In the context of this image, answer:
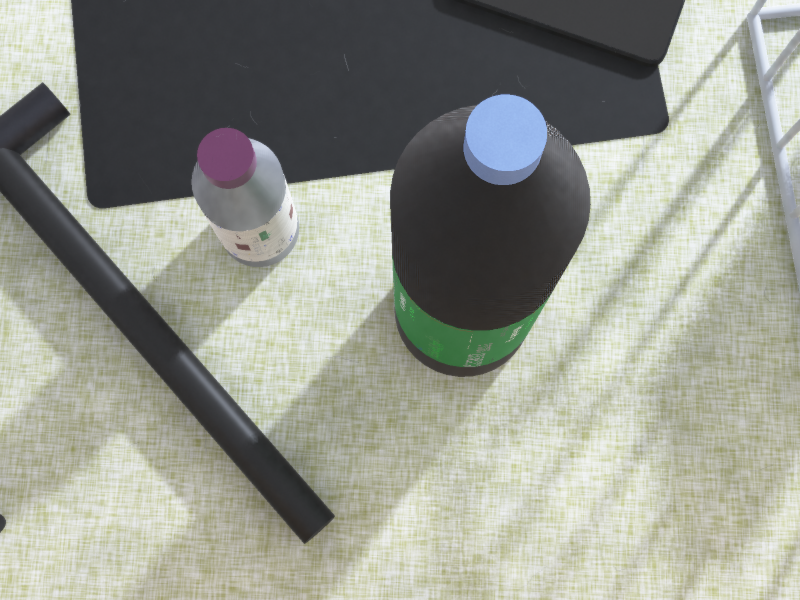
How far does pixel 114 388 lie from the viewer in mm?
696

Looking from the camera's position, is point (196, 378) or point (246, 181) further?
point (196, 378)

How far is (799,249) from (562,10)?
223 millimetres

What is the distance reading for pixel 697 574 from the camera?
2.195 ft

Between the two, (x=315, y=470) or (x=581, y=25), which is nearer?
(x=315, y=470)

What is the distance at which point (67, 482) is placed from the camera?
0.68m

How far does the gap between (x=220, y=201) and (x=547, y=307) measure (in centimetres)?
22.7

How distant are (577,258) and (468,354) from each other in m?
0.14

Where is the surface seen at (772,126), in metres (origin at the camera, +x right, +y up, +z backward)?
(0.246, 0.115, -0.723)

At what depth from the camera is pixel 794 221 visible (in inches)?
27.87

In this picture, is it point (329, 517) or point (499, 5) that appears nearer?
point (329, 517)

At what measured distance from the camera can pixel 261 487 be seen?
2.168 ft

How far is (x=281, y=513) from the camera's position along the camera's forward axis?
0.66 m

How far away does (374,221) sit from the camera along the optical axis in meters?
0.72

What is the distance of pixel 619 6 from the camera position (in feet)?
2.43

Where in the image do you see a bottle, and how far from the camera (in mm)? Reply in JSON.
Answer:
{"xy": [482, 232], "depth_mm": 440}

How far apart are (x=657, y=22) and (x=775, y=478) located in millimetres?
310

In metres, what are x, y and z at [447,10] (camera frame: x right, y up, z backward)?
(0.033, 0.199, -0.750)
